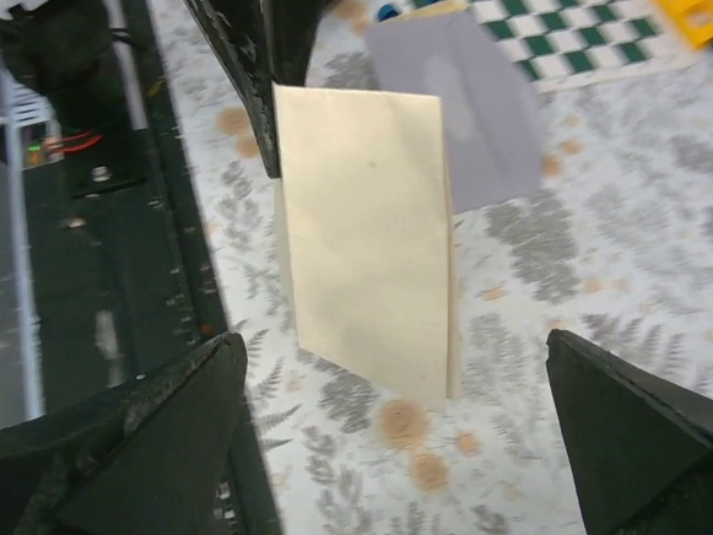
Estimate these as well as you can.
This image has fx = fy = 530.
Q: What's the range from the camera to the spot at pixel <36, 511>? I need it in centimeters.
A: 6.7
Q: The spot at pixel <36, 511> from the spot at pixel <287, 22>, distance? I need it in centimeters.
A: 14.5
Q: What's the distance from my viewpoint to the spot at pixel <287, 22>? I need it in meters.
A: 0.166
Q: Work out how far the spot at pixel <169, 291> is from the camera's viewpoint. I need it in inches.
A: 18.8
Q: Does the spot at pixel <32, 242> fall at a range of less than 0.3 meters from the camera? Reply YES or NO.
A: NO
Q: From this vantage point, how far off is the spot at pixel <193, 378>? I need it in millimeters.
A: 115
